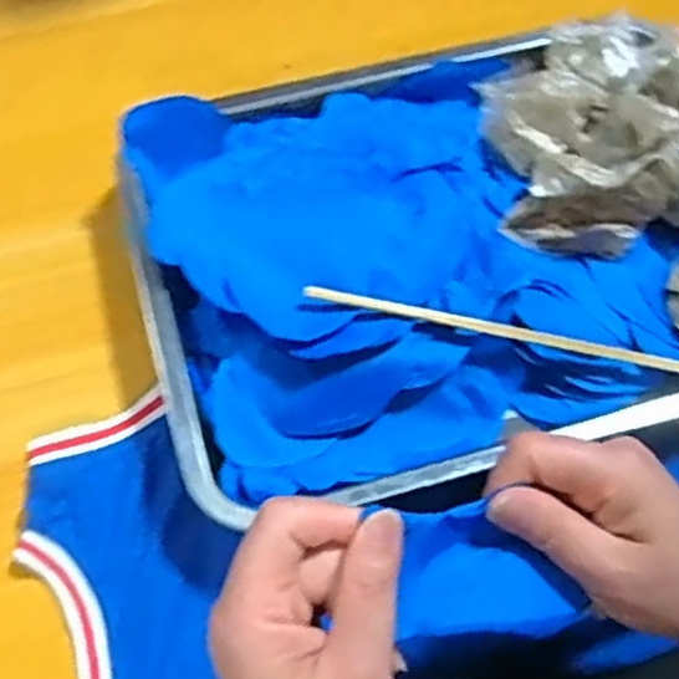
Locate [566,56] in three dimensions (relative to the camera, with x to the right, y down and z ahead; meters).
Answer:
(0.140, -0.175, 0.534)

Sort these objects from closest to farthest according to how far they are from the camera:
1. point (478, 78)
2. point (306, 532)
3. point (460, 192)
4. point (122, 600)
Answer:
point (306, 532)
point (122, 600)
point (460, 192)
point (478, 78)

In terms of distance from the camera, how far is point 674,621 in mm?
308

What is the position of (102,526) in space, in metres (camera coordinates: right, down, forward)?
(-0.125, 0.099, 0.458)

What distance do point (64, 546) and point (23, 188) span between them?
234mm

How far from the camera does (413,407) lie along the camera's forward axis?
18.28 inches

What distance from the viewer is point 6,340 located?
0.512 m

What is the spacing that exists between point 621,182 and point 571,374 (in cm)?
10.9

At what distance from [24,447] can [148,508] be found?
0.262 ft

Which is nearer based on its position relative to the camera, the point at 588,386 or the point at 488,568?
the point at 488,568

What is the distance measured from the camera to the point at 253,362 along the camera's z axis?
0.440 metres

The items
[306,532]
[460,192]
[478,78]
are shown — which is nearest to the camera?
[306,532]

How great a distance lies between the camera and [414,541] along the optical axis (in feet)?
0.992

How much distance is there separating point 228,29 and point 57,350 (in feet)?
0.826

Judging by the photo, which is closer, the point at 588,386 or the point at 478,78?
the point at 588,386

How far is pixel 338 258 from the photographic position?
458 mm

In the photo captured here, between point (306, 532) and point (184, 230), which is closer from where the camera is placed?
point (306, 532)

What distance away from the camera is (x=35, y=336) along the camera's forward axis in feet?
1.682

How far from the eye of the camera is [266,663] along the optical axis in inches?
10.77

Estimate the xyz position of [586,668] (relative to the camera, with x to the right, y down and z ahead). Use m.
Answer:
(0.141, 0.188, 0.475)

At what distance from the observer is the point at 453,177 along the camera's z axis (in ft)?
1.629

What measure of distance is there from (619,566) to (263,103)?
13.82 inches

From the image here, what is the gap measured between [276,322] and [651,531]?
0.209 meters
